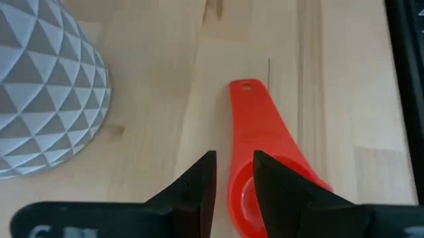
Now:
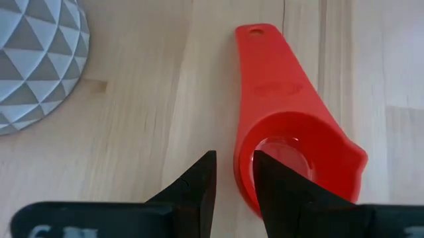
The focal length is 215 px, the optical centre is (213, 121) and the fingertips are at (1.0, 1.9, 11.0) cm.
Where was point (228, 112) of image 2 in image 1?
[223, 154]
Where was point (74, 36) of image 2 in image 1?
[100, 93]
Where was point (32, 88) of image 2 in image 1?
[69, 136]
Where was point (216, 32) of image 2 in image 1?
[214, 86]
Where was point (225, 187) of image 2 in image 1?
[220, 218]
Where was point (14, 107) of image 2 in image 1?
[54, 151]
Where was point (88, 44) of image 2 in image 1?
[110, 96]
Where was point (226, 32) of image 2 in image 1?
[222, 86]
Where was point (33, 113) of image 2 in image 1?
[65, 154]
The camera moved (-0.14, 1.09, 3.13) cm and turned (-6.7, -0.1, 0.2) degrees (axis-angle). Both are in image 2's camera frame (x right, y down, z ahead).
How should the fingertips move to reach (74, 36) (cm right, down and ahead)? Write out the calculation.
Same point in image 1: (100, 93)
Lens distortion: small
With the camera's turn undone = (100, 93) rotated by (6.7, 0.1, -0.2) degrees = (98, 67)
Disparity in y = 67 - 36 = 31 px
Pixels from centre = 67 - 121 = -54 px
Depth = (focal length · move down - pixels from centre · move ahead) / disparity = (215 · 1.09 - (-54) · 3.13) / 31 = (234.35 - (-169.02)) / 31 = 403.37 / 31 = 13.0 cm
Right of the camera = (x - centre x) · depth / focal length = (74 - 213) · 13.0 / 215 = -8.4 cm
Down from the camera = (y - centre y) · depth / focal length = (36 - 121) · 13.0 / 215 = -5.1 cm
From the fingertips = (right, down, depth) - fingertips = (-8.4, -5.1, 13.0) - (1.0, 1.9, 11.0) = (-9.4, -7.0, 2.0) cm
Between the fingers? no
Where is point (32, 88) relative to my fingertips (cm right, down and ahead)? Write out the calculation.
Same point in image 1: (69, 136)
Lens distortion: small
With the camera's turn undone = (69, 136) rotated by (6.7, 0.1, -0.2) degrees = (70, 111)
Disparity in x = 70 - 32 = 38 px
Pixels from centre = 70 - 213 = -143 px
Depth = (focal length · move right - pixels from centre · move ahead) / disparity = (215 · (-0.14) - (-143) · 3.13) / 38 = (-30.1 - (-447.59)) / 38 = 417.49 / 38 = 11.0 cm
Right of the camera = (x - centre x) · depth / focal length = (32 - 213) · 11.0 / 215 = -9.3 cm
Down from the camera = (y - centre y) · depth / focal length = (88 - 121) · 11.0 / 215 = -1.7 cm
From the fingertips = (right, down, depth) - fingertips = (-9.3, -1.7, 11.0) - (1.0, 1.9, 11.0) = (-10.3, -3.6, 0.0) cm
Between the fingers? no
